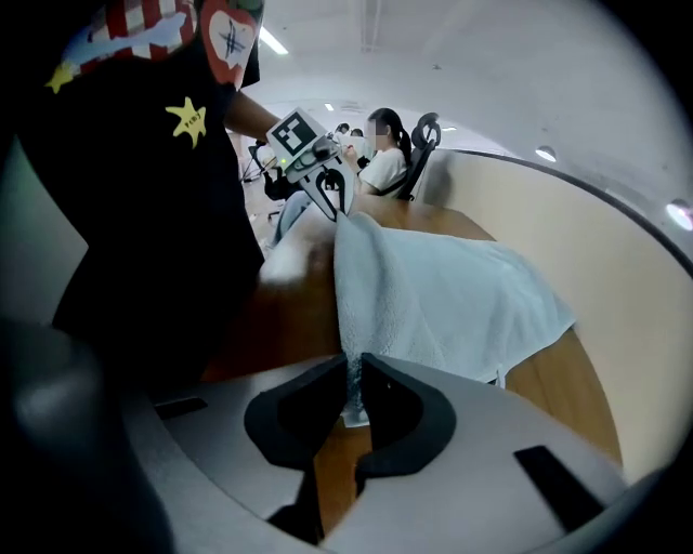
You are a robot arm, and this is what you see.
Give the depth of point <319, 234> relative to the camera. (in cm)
Approx. 31.1 cm.
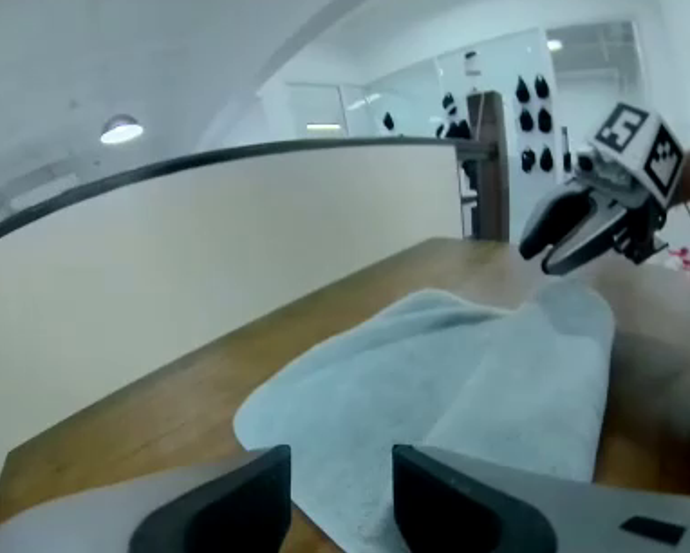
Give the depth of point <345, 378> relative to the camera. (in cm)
Approx. 25.6 cm.
